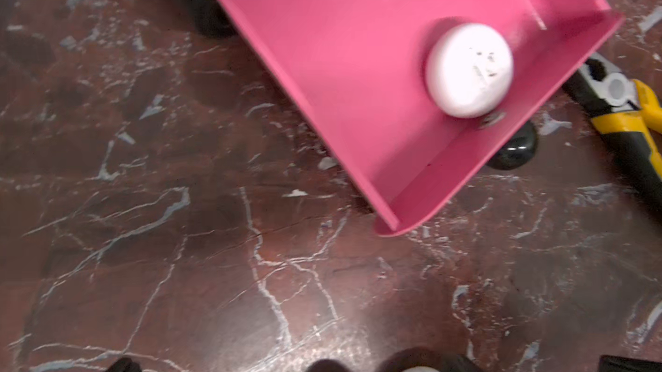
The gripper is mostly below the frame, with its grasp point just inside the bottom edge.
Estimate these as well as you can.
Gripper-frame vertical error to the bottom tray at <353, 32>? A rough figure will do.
Move the gripper 3 inches up.
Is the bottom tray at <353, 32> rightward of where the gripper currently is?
Yes.
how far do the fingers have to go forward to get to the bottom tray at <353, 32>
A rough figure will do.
Looks like 6 inches.
